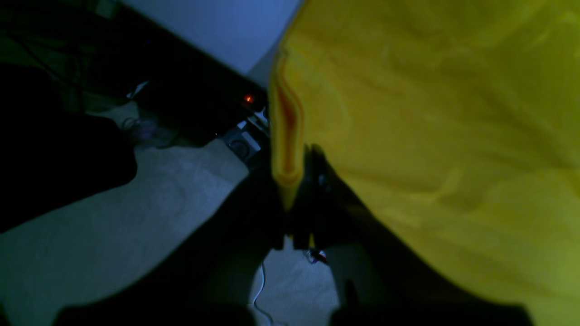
farther from camera: pixel (264, 19) or pixel (78, 261)? Answer in JSON.
Answer:
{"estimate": "pixel (78, 261)"}
Not the pixel distance, the real one: how far is pixel (259, 31) from pixel (75, 264), in cm? Answer in JSON.
Answer:
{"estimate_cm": 117.0}
From where this photo was taken, how far away is pixel (234, 61), in cm? Answer in JSON.
Answer:
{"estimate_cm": 13.6}
How far back from the lens is pixel (156, 13), in cm? Answer in JSON.
Answer:
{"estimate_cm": 13.0}
Distance of pixel (156, 13) relative to pixel (264, 19), in cm? Answer in JSON.
Answer:
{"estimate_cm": 5.8}
Is it pixel (259, 31) or pixel (75, 264) that's closer to the camera? Answer in JSON.
Answer:
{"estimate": "pixel (259, 31)"}
How far does the camera sit from pixel (286, 194), in cm? Answer in JSON.
Answer:
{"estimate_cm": 9.0}
